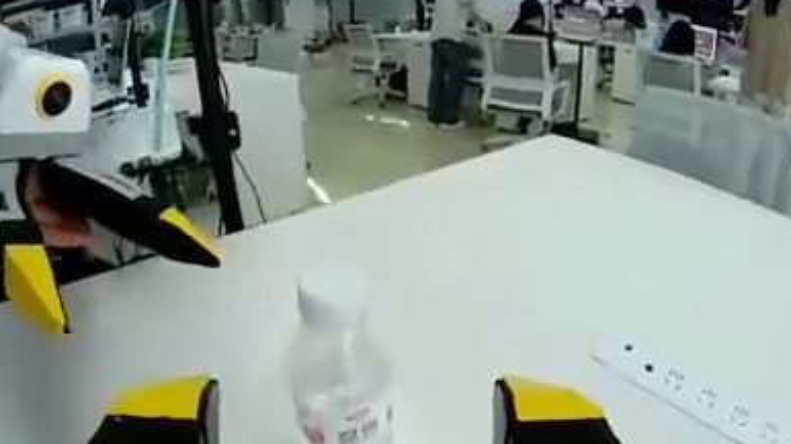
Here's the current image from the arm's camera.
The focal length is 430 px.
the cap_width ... 3.1 cm
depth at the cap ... 18.9 cm
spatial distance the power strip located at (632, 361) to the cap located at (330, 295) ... 32.7 cm
